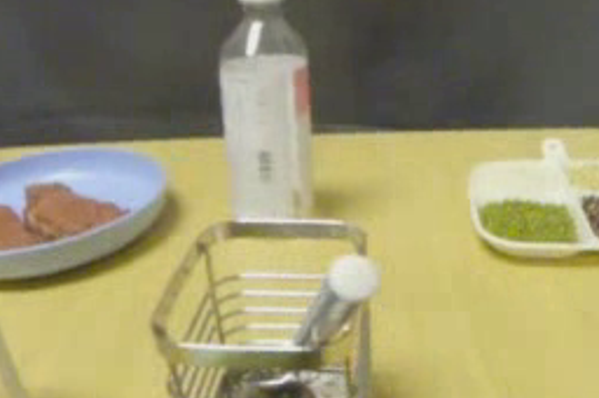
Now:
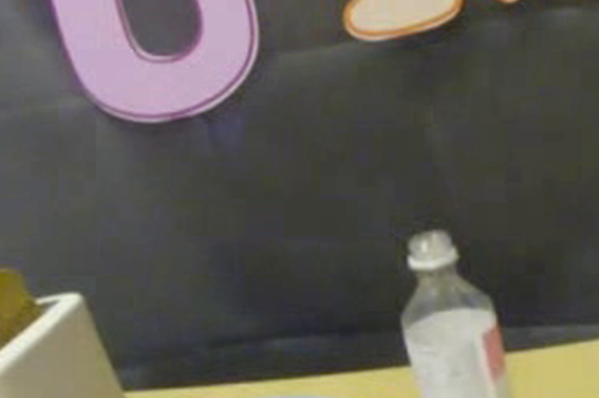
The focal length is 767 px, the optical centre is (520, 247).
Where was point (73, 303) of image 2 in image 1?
out of view
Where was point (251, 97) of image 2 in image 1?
out of view
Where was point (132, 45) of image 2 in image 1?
out of view
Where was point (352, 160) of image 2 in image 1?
out of view
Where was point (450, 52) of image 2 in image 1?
out of view
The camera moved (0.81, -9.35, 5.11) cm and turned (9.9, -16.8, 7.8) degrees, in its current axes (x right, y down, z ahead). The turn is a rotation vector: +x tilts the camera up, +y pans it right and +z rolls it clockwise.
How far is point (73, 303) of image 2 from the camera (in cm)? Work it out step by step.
In image 1: out of view, so can't triangulate
Estimated depth ≈ 61.4 cm
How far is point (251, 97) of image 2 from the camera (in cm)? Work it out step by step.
In image 1: out of view, so can't triangulate
Estimated depth ≈ 80.2 cm
